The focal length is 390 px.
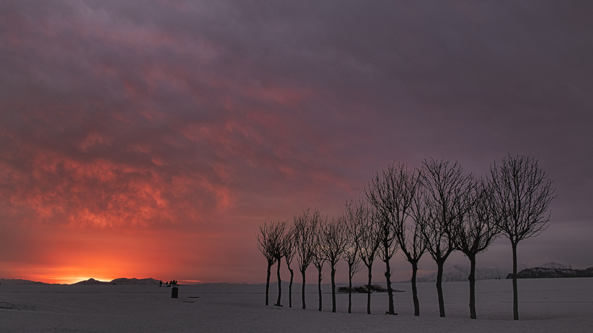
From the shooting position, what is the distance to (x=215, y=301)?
63.4m

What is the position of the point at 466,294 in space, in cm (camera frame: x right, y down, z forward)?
(3389, 2571, 7792)

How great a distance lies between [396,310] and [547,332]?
82.8 ft

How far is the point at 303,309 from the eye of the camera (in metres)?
38.8

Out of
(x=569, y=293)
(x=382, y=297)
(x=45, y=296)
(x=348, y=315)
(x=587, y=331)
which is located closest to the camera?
(x=587, y=331)

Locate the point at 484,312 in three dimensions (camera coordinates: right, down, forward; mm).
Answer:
(16717, 13024, 34674)

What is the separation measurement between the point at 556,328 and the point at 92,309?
3494 centimetres

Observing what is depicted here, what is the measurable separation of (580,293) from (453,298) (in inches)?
735

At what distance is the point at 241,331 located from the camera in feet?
73.4

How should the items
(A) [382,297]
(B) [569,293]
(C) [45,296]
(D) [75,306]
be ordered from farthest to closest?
(A) [382,297] → (B) [569,293] → (C) [45,296] → (D) [75,306]

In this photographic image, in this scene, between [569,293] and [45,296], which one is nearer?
[45,296]

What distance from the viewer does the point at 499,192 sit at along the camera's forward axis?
26653 millimetres

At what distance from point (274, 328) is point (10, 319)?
19.8 metres

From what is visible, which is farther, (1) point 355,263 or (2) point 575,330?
(1) point 355,263

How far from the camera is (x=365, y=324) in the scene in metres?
23.2

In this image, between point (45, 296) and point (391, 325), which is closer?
point (391, 325)

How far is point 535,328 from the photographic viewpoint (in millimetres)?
20066

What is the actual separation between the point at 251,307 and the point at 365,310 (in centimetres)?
1244

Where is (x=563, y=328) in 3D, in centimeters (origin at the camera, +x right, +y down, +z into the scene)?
(1359, 829, 1995)

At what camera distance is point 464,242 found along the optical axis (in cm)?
2703

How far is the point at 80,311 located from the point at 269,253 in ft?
66.0

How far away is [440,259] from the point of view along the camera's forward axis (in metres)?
27.9

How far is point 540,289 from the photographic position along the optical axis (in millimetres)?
77219
